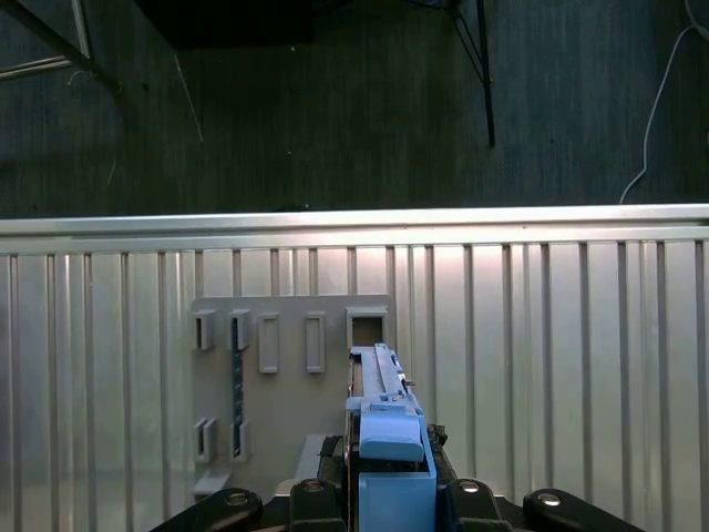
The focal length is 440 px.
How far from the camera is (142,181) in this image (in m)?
1.280

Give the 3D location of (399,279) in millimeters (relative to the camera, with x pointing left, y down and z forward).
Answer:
(-46, 9, 450)

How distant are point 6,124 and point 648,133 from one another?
1.889m

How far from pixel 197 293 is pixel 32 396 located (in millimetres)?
207

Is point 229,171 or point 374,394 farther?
point 229,171

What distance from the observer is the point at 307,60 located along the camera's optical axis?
1.269 m

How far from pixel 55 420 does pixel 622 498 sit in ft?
1.953

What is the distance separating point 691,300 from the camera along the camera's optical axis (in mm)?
444

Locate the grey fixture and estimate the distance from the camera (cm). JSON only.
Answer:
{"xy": [288, 366], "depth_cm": 44.0}

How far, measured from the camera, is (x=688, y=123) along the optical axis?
4.136 ft

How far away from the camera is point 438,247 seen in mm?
449

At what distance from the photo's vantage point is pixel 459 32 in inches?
49.27

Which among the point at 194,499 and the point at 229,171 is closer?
the point at 194,499

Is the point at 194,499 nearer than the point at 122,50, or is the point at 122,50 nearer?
the point at 194,499

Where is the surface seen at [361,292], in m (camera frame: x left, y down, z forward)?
(-0.007, 0.021, 0.449)

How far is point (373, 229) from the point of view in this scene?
1.477ft

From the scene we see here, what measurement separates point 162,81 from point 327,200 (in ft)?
1.978

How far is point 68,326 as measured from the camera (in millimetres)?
454
